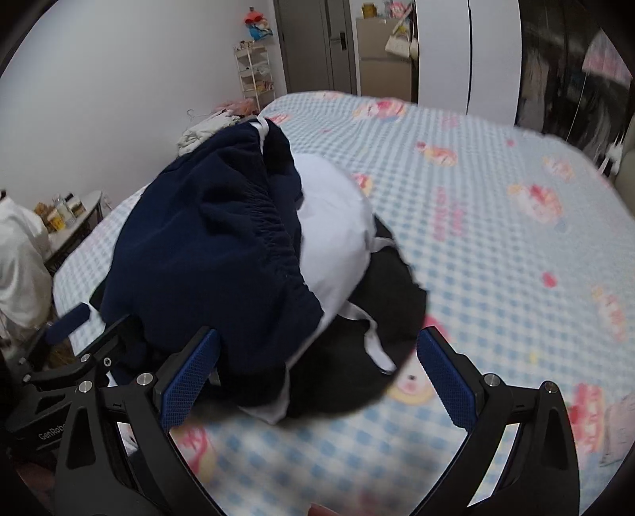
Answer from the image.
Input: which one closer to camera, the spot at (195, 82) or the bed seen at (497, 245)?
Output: the bed seen at (497, 245)
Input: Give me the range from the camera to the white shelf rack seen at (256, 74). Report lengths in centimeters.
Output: 175.5 centimeters
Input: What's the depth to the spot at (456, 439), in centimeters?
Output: 17.2 centimeters
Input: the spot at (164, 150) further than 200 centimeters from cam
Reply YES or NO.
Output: NO
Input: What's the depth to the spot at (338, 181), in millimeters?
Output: 234 millimeters
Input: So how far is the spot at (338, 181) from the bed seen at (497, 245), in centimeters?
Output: 31.8 centimeters
